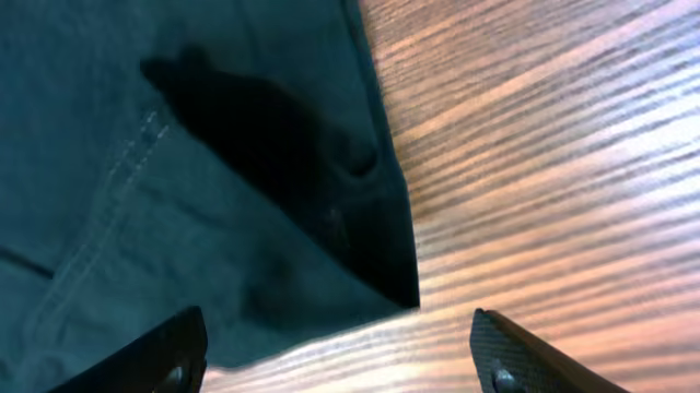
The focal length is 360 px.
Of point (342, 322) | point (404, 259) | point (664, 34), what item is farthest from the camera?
point (342, 322)

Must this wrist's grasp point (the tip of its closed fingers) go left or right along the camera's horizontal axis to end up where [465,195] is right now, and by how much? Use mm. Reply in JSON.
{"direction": "right", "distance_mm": 40}

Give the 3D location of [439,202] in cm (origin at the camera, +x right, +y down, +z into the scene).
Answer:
(3.2, 0.2, 12.1)

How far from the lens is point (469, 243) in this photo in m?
0.127

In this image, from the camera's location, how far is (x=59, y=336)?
0.597ft

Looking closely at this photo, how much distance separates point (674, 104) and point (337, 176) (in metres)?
0.097

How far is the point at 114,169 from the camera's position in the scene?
133 millimetres

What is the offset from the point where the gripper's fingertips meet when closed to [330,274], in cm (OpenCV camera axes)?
(-0.6, -0.3, 4.7)

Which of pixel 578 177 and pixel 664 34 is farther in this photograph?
pixel 578 177

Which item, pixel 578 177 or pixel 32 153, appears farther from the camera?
pixel 32 153

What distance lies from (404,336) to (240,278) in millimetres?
76

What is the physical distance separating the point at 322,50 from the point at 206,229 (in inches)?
3.28

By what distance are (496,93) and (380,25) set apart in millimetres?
38

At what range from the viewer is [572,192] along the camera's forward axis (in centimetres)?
11.2

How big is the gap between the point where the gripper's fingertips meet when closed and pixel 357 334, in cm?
7.1

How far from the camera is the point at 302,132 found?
0.379ft

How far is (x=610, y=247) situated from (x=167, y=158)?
157mm

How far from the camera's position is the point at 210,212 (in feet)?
0.446

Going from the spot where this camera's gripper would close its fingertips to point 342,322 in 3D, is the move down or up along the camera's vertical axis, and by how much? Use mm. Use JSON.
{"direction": "down", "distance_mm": 21}

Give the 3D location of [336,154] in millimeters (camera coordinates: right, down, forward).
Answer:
(-3, -14, 118)

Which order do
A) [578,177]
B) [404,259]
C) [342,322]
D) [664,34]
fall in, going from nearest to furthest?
[664,34] → [578,177] → [404,259] → [342,322]

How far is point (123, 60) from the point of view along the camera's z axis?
0.370 ft

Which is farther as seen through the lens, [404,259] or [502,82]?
[404,259]

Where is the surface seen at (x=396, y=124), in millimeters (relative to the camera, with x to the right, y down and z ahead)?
(16, -22, 111)

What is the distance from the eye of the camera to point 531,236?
122 millimetres

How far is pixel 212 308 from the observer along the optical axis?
0.531ft

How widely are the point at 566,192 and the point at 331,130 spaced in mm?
77
